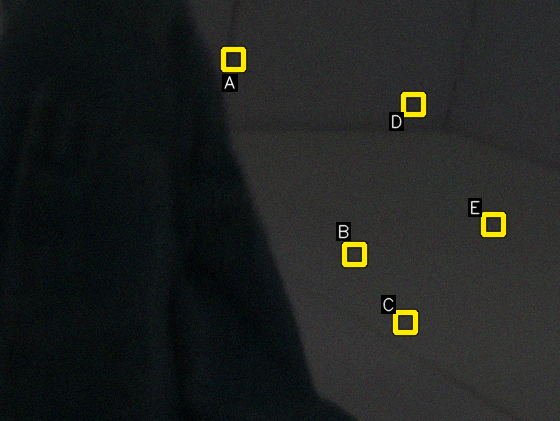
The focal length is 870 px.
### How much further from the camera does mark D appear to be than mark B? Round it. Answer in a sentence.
That's about 40 cm.

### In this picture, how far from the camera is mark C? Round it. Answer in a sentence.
I'd say 52 cm.

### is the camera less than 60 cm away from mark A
No.

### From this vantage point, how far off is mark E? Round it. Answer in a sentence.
That's 78 cm.

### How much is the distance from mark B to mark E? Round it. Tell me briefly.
About 20 cm, straight-line.

